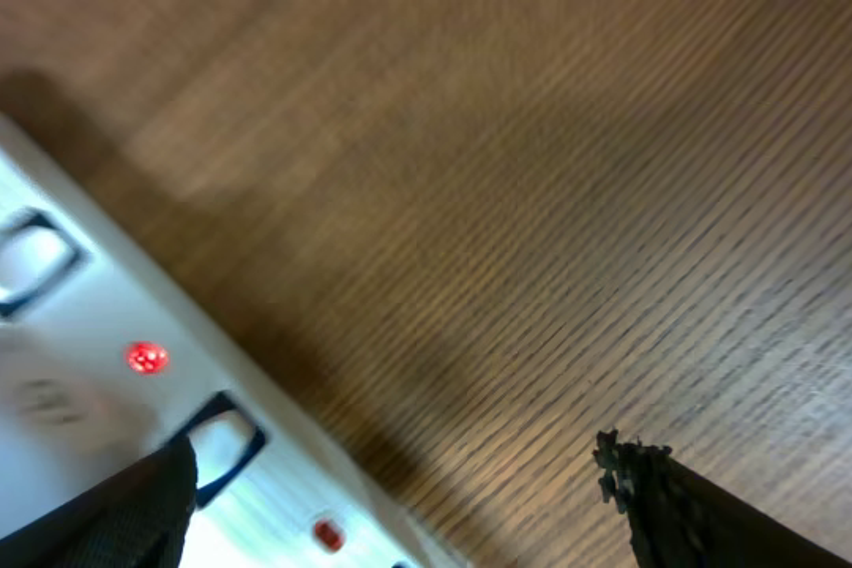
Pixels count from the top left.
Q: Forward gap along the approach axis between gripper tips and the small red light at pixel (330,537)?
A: approx. 0.5 cm
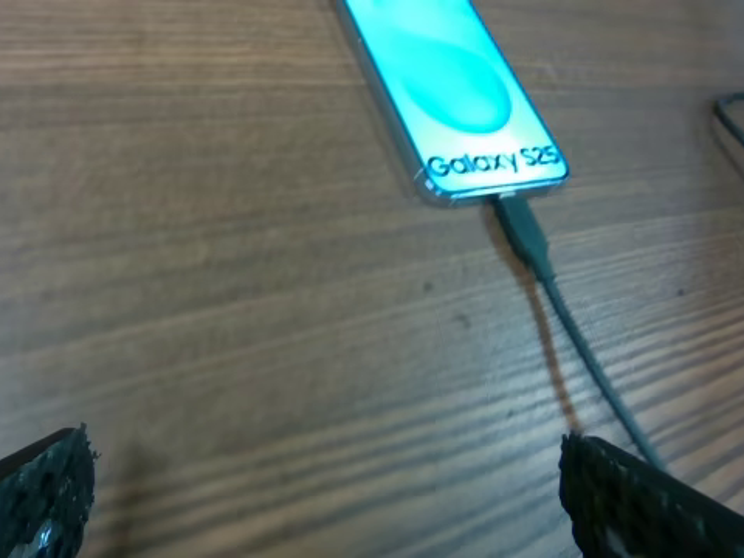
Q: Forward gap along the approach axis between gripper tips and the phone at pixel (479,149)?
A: approx. 12.5 cm
